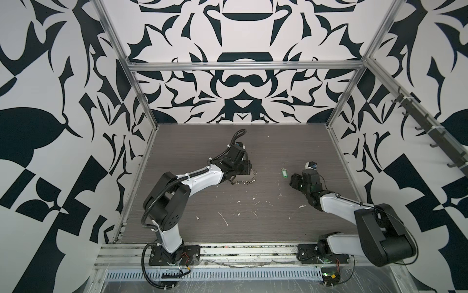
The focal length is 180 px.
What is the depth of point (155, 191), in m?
0.496
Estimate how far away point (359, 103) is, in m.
1.009
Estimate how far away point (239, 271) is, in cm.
72.3
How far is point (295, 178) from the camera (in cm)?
84.7
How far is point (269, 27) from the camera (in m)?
0.832
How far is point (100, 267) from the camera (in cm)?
72.8
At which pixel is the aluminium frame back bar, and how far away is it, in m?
(130, 66), 0.949 m
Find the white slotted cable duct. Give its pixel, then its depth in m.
(275, 274), 0.718 m
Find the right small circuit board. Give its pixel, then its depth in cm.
(331, 276), 71.5 cm
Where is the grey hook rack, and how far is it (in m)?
(411, 109), 0.661 m
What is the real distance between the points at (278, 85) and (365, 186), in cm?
71.5
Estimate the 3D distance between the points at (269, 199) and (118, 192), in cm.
74.8
